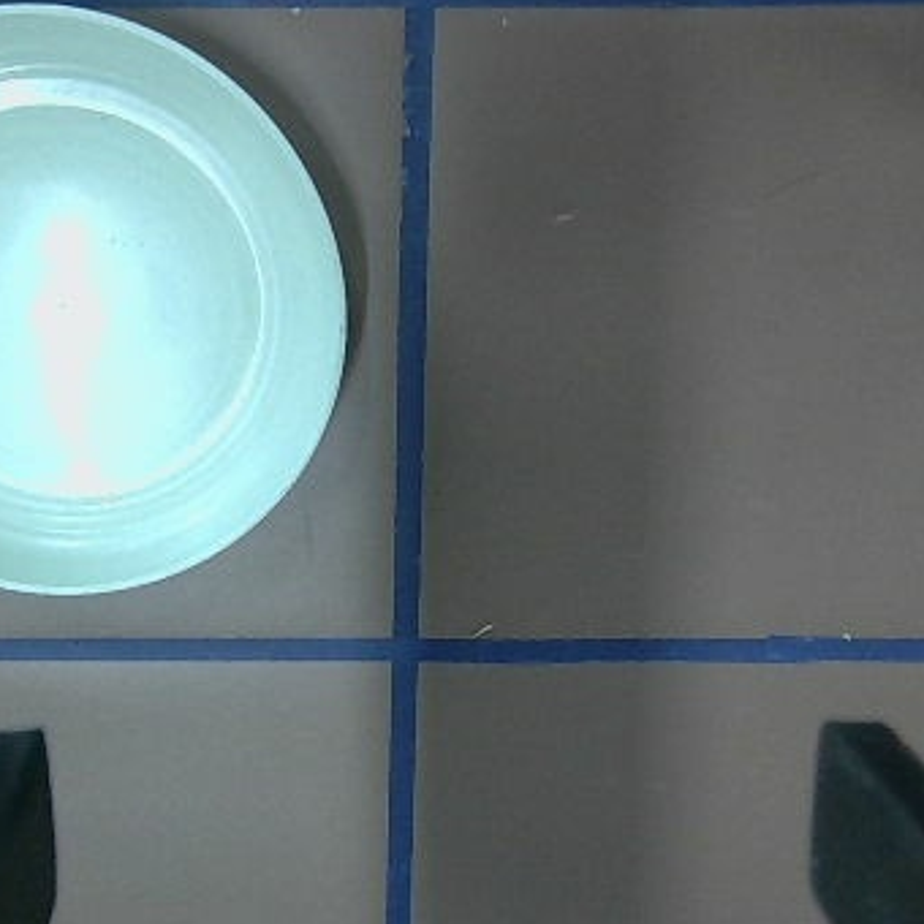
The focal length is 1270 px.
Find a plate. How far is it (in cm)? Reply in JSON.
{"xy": [50, 308], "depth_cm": 44.1}
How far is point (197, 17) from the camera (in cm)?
41.6
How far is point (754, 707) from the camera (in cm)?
49.4
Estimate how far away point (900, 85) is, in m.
0.42
